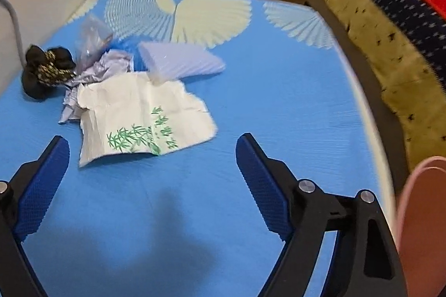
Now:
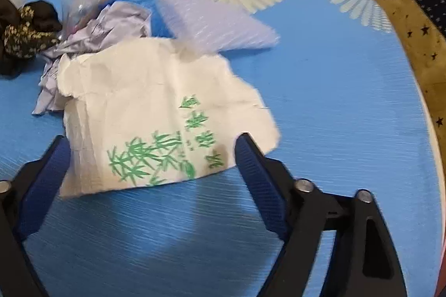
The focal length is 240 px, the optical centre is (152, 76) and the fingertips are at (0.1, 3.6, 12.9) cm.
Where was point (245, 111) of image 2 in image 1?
[192, 114]
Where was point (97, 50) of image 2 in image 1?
[100, 81]
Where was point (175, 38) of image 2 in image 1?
[149, 71]
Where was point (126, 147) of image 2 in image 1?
[117, 132]
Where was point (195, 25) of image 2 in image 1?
[160, 63]
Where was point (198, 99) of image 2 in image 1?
[162, 108]
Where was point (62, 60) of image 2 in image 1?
[79, 87]
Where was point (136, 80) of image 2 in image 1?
[124, 97]
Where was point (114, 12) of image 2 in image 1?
[110, 56]
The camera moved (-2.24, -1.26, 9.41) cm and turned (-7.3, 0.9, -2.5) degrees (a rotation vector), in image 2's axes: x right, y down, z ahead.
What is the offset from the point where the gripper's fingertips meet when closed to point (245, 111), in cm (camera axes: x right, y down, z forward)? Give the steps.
Same point in image 1: (192, 114)
Lens distortion: too large to triangulate
Depth ≈ 13.7 cm
Right of the camera ≈ 5.7 cm
Down from the camera ≈ 2.1 cm
From the fingertips = (right, down, depth) - fingertips = (5.7, 2.1, 13.7) - (0.1, 3.6, 12.9) = (5.6, -1.5, 0.8) cm
Would closing now pinch that exact spot? no
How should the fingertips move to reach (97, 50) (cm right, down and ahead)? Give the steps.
Same point in image 1: (100, 81)
Lens distortion: small
With the camera's turn undone = (100, 81) rotated by (7.3, -0.9, 2.5) degrees = (96, 48)
Parallax in y = 48 - 50 = -2 px, too small to triangulate
Depth ≈ 15.4 cm
Right of the camera = (x - centre x) * depth / focal length = (97 - 152) * 15.4 / 240 = -3.5 cm
Down from the camera = (y - centre y) * depth / focal length = (50 - 76) * 15.4 / 240 = -1.7 cm
From the fingertips = (right, down, depth) - fingertips = (-3.5, -1.7, 15.4) - (0.1, 3.6, 12.9) = (-3.6, -5.3, 2.5) cm
Would closing now pinch that exact spot? no
